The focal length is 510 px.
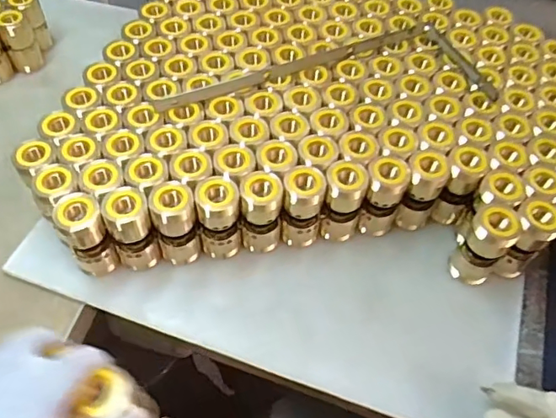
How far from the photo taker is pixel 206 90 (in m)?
0.549

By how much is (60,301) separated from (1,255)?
0.094 metres

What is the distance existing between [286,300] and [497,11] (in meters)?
0.451

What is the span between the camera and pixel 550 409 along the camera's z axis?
0.396m

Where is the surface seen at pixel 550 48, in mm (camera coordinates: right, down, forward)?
(324, -191, 611)

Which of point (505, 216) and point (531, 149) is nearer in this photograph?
point (505, 216)

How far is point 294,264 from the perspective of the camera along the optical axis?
0.539 meters

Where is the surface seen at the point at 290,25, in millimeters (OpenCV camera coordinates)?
(15, -223, 627)

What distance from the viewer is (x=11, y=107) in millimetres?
665

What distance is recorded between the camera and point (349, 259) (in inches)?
21.89

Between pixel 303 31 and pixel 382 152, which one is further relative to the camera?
pixel 303 31

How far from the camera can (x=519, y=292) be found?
51.9 cm

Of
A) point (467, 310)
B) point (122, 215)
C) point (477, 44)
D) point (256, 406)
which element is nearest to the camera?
point (122, 215)

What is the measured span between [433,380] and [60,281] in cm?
37.7

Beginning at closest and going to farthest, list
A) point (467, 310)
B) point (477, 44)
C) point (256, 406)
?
point (467, 310), point (477, 44), point (256, 406)

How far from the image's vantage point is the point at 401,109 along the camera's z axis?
54.7cm

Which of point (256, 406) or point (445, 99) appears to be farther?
point (256, 406)

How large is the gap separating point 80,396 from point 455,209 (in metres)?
0.404

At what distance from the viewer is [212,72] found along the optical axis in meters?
0.580

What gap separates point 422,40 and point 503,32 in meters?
0.104

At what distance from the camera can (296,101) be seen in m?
0.553

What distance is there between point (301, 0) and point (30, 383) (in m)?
0.536

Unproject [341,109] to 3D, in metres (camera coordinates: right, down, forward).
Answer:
(0.067, -0.106, 0.545)
